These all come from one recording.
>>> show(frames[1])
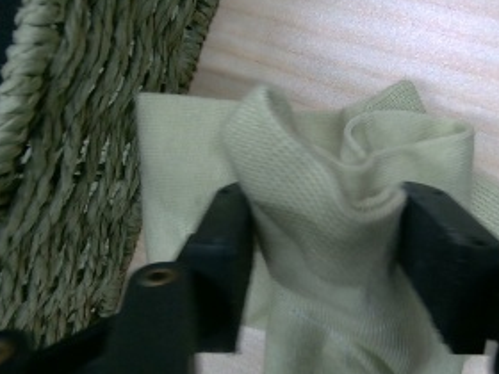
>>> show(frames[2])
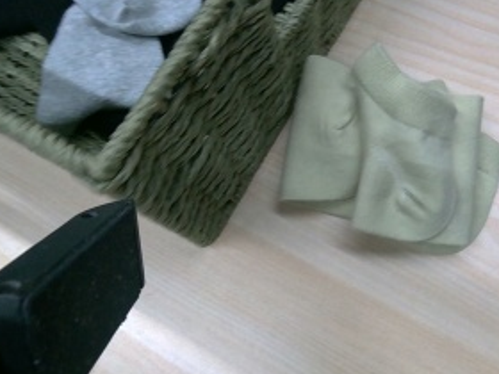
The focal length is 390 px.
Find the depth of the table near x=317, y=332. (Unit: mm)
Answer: Approx. 199 mm.
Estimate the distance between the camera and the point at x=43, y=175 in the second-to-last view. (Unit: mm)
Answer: Approx. 91 mm.
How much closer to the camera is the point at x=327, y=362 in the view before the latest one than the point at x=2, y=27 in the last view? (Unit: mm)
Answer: 189 mm.
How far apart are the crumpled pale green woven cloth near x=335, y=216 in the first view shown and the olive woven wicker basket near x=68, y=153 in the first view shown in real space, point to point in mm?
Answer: Approx. 63 mm.
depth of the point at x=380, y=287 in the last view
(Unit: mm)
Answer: Approx. 198 mm.
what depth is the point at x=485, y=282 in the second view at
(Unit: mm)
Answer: Approx. 188 mm.
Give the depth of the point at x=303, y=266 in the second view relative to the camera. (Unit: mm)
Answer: Approx. 210 mm.
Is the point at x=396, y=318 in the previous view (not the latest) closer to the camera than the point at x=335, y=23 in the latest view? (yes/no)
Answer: Yes.
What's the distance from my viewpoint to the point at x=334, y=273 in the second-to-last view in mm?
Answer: Approx. 83 mm.
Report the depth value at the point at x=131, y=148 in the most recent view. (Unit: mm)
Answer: Approx. 119 mm.
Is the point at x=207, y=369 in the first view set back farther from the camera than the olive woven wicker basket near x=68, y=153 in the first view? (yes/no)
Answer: Yes.
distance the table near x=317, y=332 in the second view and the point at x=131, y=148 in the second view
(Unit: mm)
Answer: Approx. 138 mm.
